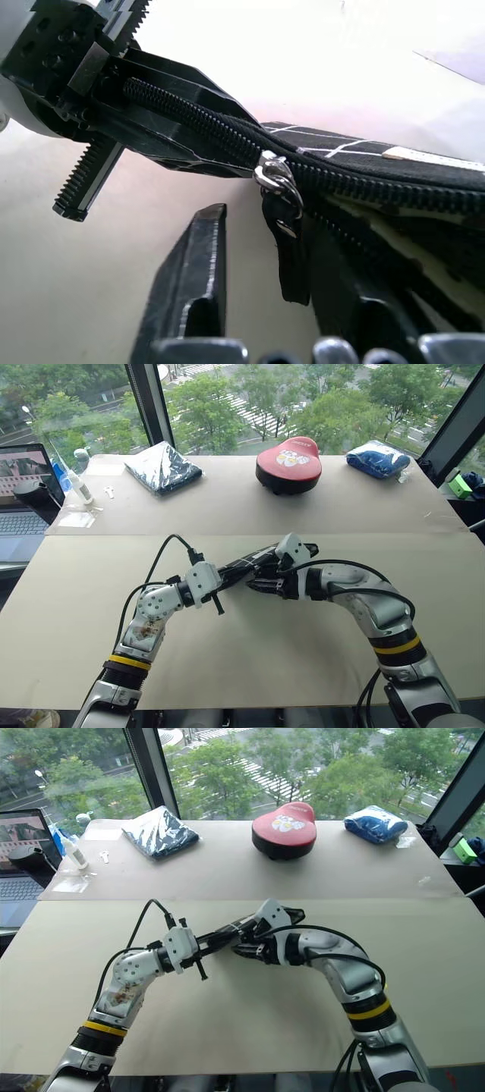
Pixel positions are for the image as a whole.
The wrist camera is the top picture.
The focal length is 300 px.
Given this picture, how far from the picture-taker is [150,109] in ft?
0.33

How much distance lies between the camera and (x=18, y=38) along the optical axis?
0.307ft

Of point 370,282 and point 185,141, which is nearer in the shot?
point 370,282

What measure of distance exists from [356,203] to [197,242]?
0.126ft

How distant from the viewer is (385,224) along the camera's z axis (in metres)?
0.07

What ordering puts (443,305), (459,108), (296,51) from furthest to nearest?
(296,51), (459,108), (443,305)

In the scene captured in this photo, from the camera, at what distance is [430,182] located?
63mm

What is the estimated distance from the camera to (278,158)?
7.6 centimetres

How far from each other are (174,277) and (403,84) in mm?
202

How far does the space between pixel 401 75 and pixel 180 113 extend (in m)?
0.18

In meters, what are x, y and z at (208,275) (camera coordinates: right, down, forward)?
(-0.006, 0.019, 0.061)

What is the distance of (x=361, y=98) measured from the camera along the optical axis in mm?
199

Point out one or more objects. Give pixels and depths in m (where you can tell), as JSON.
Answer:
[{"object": "slider", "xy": [275, 176], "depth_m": 0.077}, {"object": "black pull cord", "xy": [294, 266]}]

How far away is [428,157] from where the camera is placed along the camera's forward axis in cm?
7.9

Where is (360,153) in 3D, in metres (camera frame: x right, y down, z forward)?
(0.034, -0.008, 0.083)

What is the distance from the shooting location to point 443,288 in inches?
2.47

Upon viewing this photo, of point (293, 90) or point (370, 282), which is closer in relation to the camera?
point (370, 282)
